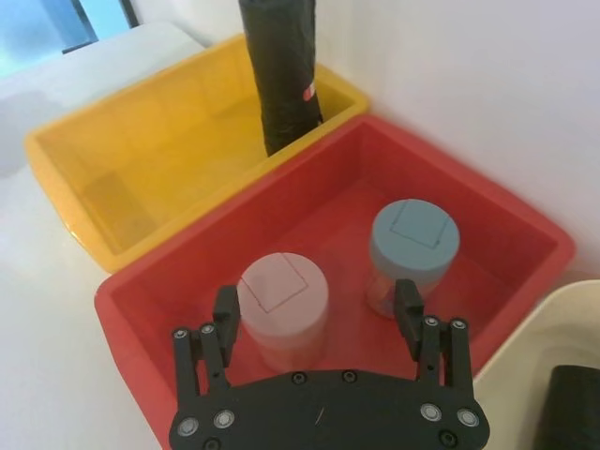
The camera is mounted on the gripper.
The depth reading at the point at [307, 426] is 3.8 inches.
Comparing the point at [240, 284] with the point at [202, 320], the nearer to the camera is the point at [240, 284].
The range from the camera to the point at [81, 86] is 18.2 inches.
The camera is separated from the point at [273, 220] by 11.2 inches.
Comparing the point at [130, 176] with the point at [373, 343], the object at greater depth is the point at [130, 176].
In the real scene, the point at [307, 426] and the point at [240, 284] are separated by 4.3 inches, point to point.
